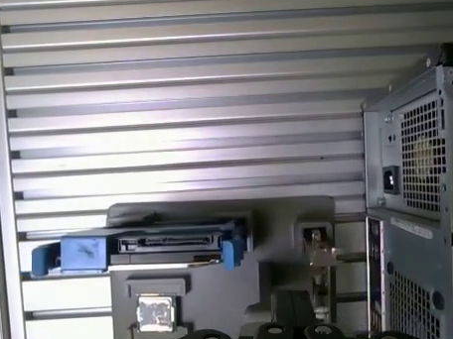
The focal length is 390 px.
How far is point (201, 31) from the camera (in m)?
0.371
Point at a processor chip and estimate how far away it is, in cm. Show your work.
Location: (155, 309)
Edge pixels: (137, 313), (174, 313)
Apparent size = 174 - 137 = 37 px
True size ≈ 3.4 cm
Distance = focal length · true size / apparent size = 390 · 3.4 / 37 = 35.8 cm
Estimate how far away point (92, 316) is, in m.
0.384
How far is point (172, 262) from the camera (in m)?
0.226
